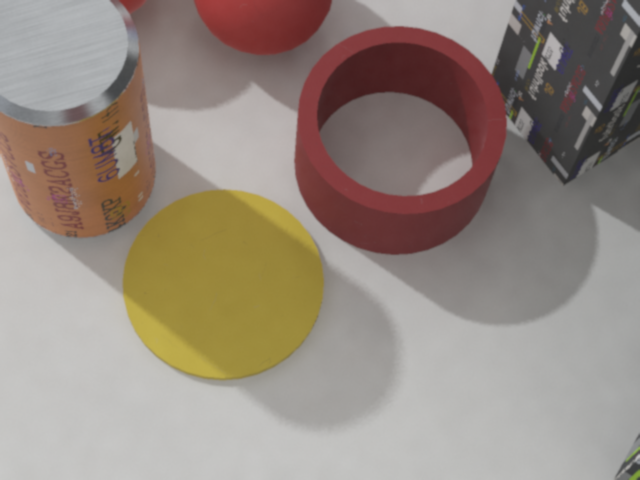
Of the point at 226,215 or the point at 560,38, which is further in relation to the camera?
the point at 226,215

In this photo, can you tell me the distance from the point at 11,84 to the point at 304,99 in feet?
0.46

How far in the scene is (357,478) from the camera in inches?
24.50

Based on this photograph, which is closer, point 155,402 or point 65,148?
point 65,148

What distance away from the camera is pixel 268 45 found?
66.6 cm

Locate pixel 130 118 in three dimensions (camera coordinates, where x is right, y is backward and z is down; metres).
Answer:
(-0.076, -0.579, -0.049)

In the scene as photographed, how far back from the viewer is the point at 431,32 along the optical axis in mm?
653

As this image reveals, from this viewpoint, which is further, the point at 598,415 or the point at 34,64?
the point at 598,415

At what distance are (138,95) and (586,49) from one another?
0.603 ft

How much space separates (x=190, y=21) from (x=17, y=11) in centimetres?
15.3

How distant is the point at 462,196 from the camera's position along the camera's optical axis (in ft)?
2.04

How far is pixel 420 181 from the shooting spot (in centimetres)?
67.7

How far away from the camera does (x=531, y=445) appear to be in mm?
632

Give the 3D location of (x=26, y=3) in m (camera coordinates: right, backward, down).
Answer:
(-0.115, -0.564, -0.093)

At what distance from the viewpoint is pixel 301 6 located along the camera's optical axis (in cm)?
65.4

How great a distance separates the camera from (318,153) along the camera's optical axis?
2.057 feet

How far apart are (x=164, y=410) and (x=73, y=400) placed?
4.0 centimetres
